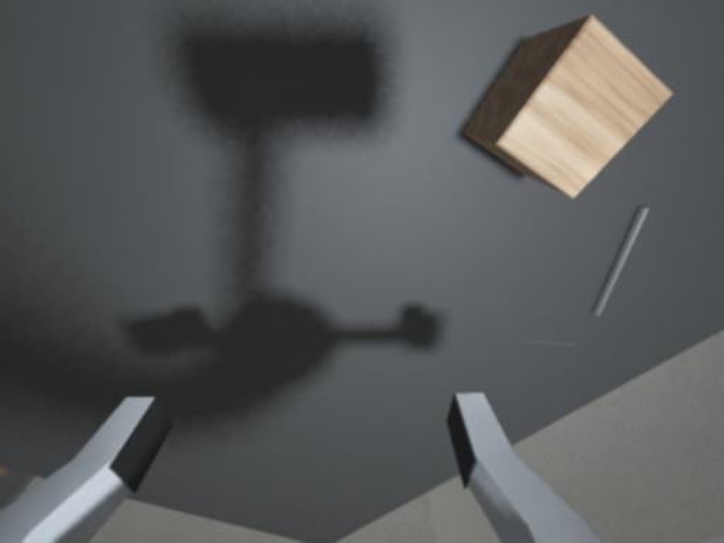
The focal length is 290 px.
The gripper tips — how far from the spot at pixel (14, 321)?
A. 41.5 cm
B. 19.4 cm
B
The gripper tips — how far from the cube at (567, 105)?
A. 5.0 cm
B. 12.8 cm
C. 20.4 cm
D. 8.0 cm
B
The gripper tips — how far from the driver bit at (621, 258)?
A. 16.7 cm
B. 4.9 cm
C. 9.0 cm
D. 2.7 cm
A
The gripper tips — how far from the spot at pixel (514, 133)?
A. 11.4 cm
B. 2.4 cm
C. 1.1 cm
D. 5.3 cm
A
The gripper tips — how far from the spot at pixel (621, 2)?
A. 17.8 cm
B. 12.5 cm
A
